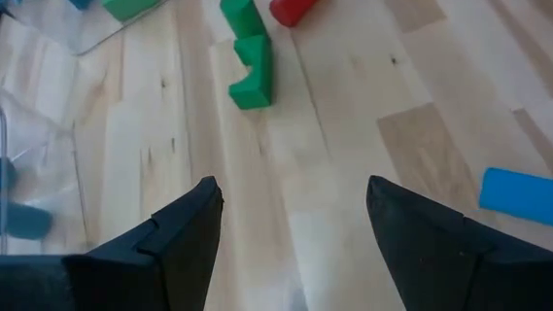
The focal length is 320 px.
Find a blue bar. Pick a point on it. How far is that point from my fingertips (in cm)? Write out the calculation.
Where the fingertips would meet: pixel (294, 194), depth ≈ 11.0 cm
Blue bar: pixel (525, 195), depth ≈ 18.8 cm
Ahead = object depth − fingertip depth = 18.8 − 11.0 = 7.8 cm
Right of the fingertips ≈ 14.7 cm
Down from the fingertips ≈ 1.5 cm
Straight-line distance = √(ahead² + right² + down²) = √(7.8² + 14.7² + 1.5²) = 16.7 cm
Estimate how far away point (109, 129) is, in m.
0.34
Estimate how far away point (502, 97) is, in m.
0.23
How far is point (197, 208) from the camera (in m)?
0.08
